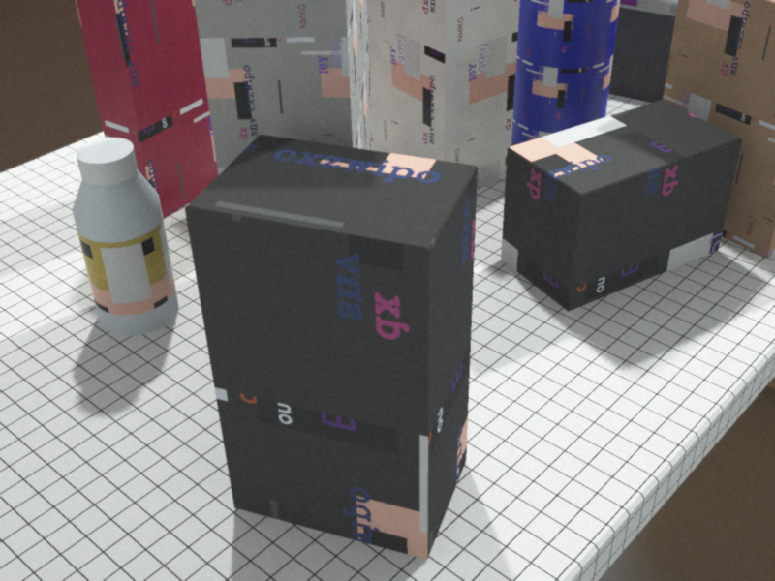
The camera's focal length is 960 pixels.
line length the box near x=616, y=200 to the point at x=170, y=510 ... 29.1 centimeters
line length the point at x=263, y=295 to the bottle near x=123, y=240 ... 18.5 centimeters
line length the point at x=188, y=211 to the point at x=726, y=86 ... 37.4 centimeters
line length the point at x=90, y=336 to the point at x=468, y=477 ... 24.1 centimeters
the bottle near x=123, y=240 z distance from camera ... 52.0 centimeters
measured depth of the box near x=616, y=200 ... 53.8 centimeters
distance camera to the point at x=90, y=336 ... 55.7 centimeters
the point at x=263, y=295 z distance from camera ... 36.5 centimeters
